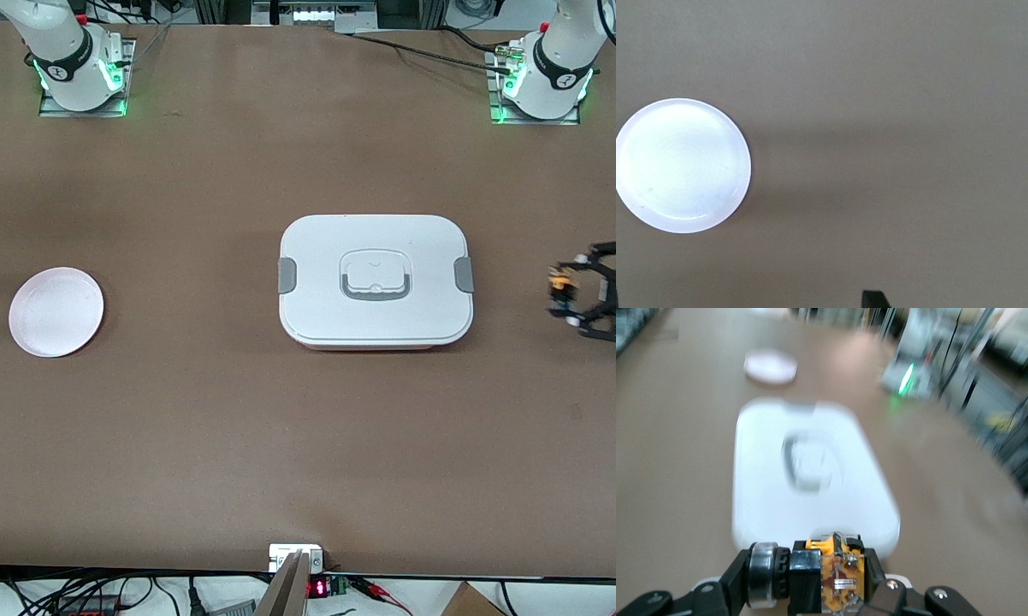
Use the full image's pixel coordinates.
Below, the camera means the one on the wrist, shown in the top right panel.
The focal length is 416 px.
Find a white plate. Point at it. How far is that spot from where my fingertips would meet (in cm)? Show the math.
Where the fingertips would meet: at (743, 299), depth ≈ 16.4 cm
White plate: at (679, 165), depth ≈ 56.4 cm
Ahead = object depth - fingertip depth = 56.4 - 16.4 = 40.0 cm
Right of the fingertips ≈ -11.3 cm
Down from the fingertips ≈ -3.8 cm
Total distance = √(ahead² + right² + down²) = √(40.0² + (-11.3)² + (-3.8)²) = 41.7 cm
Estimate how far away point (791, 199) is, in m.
0.581
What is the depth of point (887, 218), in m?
0.590
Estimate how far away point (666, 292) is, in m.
0.599
